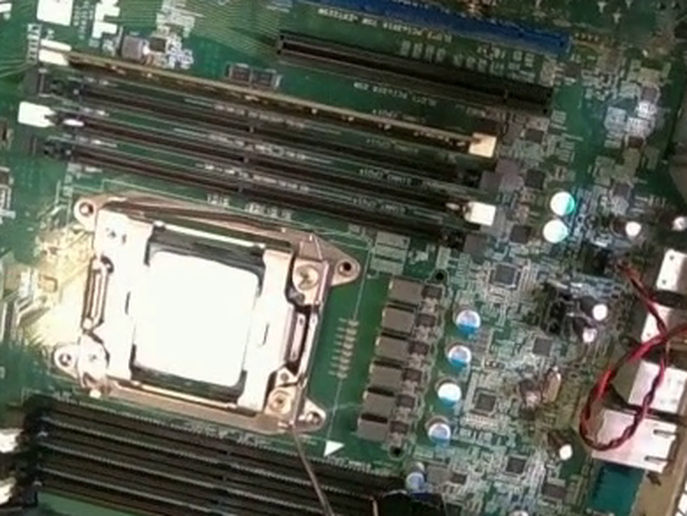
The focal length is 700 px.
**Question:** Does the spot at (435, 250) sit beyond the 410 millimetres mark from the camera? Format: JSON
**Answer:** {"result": false}

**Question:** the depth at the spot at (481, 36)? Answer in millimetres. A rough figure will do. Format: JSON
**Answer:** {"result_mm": 227}

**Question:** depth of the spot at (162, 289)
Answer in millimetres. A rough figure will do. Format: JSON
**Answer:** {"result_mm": 242}

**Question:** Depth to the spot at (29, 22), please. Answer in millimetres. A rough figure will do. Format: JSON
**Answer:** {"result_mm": 243}

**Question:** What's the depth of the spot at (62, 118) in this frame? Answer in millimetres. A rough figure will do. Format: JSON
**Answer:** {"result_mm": 234}

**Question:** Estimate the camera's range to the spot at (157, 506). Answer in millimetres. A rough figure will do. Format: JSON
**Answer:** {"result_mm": 255}

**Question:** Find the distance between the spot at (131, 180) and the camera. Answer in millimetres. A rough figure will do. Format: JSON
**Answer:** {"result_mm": 245}

